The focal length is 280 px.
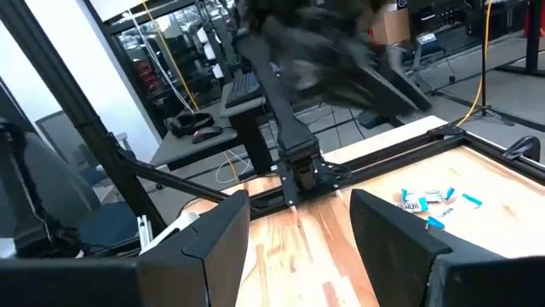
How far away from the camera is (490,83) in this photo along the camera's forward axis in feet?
8.773

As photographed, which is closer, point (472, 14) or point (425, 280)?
point (425, 280)

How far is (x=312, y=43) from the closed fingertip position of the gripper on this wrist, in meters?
0.160

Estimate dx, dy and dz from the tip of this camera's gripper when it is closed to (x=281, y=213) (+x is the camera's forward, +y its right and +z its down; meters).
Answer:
(0.519, -0.002, 0.118)

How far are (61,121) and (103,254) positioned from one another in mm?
2569

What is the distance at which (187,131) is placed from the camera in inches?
46.90

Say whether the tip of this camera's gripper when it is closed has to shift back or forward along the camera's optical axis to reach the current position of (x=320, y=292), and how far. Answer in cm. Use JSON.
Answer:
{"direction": "forward", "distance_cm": 31.7}

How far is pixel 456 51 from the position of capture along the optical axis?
129.39 inches

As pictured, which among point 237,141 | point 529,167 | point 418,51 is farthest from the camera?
point 418,51

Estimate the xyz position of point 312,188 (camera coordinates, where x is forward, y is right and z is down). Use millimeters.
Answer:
(639, 79, 82)

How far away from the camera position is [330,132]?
290.9cm

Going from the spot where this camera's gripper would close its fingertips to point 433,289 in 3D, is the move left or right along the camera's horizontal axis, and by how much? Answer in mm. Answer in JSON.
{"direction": "right", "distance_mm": 23}

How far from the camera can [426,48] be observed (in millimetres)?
2985

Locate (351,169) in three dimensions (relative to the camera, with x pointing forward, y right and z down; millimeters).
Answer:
(674, 179, 39)

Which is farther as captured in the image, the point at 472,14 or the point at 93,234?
the point at 472,14

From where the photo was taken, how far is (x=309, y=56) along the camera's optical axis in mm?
231

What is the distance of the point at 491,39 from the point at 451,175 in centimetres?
399.1

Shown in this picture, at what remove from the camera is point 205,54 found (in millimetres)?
2242

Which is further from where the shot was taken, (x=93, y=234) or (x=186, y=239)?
(x=93, y=234)

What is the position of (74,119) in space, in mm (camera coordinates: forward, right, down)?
(501, -372, -61)

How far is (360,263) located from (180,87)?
346.5 centimetres

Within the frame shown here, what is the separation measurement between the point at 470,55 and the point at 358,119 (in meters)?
1.794

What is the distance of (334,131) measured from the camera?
290.1 cm

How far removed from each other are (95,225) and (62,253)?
1049 mm

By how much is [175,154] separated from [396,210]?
105.6 centimetres

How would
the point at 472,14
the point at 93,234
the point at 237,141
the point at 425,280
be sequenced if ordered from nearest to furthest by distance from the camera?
the point at 425,280 → the point at 237,141 → the point at 93,234 → the point at 472,14

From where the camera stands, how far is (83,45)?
2892mm
